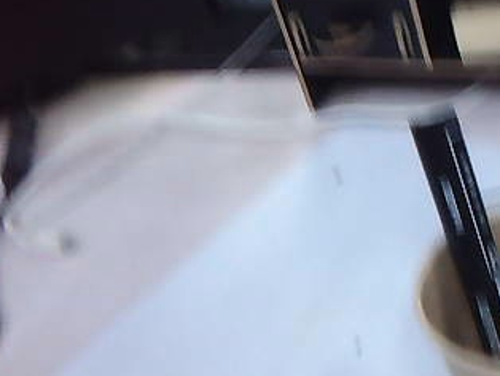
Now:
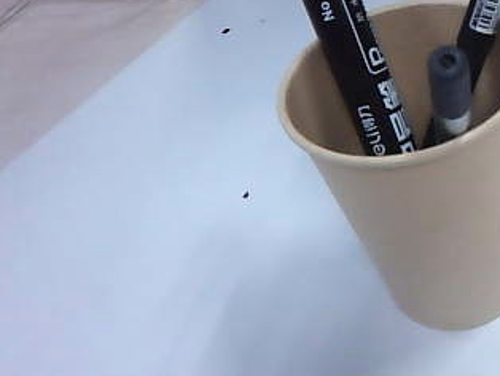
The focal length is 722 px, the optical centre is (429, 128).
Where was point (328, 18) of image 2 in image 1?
[460, 231]
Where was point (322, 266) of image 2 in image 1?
out of view
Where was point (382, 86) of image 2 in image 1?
out of view
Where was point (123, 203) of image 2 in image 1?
[249, 343]
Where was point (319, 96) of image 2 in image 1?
[444, 294]
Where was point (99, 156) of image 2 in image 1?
[226, 294]
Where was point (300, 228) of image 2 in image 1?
out of view
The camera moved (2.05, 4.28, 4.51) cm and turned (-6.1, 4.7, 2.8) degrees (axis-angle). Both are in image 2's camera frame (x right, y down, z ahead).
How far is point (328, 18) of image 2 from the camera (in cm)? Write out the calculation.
Same point in image 1: (460, 231)
Lens distortion: small
Corrected for the turn = (460, 231) rotated by (6.1, -4.7, -2.8) degrees = (404, 153)
Disparity in y = 153 − 18 = 135 px
Pixels from centre = 153 − 128 = 25 px
Depth = (focal length × move down − pixels from centre × move ahead) ÷ disparity = (722 × 4.28 − 25 × 4.51) ÷ 135 = (3090.16 − 112.75) ÷ 135 = 2977.41 ÷ 135 = 22.1 cm
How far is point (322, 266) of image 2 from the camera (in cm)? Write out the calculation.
Same point in image 1: out of view, so can't triangulate
Depth by eye ≈ 28.0 cm
